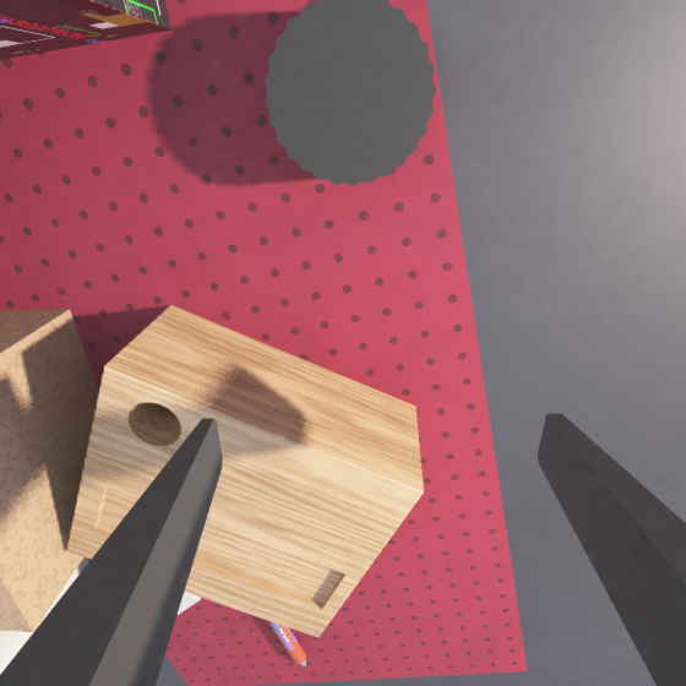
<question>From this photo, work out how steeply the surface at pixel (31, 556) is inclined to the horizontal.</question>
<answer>about 90°</answer>
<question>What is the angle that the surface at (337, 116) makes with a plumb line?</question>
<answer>about 90°</answer>
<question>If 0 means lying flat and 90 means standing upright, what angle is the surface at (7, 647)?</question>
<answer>about 83°</answer>
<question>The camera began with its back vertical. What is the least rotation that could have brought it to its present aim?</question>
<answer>about 62°</answer>
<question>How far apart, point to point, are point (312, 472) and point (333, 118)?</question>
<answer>about 116 millimetres</answer>
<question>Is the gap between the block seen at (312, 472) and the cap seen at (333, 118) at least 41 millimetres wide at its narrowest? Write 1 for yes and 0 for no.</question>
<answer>1</answer>
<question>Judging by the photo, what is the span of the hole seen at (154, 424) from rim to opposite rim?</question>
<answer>about 19 millimetres</answer>
